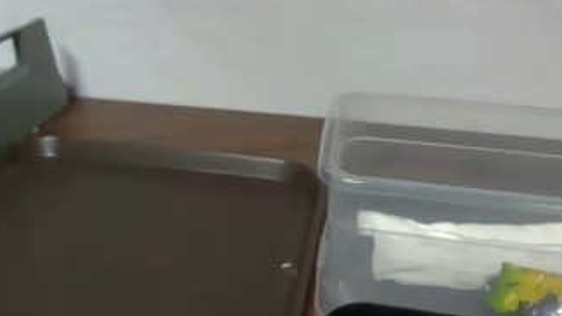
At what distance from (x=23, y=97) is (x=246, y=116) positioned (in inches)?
8.92

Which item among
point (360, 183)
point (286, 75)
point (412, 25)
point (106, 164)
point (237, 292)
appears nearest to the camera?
point (360, 183)

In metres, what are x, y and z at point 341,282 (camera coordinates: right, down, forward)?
(0.040, 0.083, 0.368)

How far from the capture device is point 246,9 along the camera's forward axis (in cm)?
58.4

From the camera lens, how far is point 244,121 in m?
0.61

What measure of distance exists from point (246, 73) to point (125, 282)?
31.0 cm

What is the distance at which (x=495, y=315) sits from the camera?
326mm

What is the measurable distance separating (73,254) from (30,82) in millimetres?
253

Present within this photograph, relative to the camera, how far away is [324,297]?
0.35 meters

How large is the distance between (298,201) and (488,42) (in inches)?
10.28

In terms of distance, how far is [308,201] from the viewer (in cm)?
46.5

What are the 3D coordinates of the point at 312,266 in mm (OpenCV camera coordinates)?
(21, 74, 376)

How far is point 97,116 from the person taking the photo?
0.61 m

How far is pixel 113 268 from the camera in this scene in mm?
379

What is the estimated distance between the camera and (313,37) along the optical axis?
1.923 ft

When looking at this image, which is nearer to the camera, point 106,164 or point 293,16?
point 106,164

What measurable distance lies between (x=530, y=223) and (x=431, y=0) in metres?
0.25

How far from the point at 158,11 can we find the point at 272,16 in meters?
0.12

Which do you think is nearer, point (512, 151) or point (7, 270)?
point (7, 270)

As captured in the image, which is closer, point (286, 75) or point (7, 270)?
point (7, 270)

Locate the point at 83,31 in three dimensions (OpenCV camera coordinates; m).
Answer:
(-0.216, -0.138, 0.622)

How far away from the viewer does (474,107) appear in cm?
54.7

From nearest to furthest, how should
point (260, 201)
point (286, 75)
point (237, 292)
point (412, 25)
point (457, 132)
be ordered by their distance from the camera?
point (237, 292), point (457, 132), point (260, 201), point (412, 25), point (286, 75)
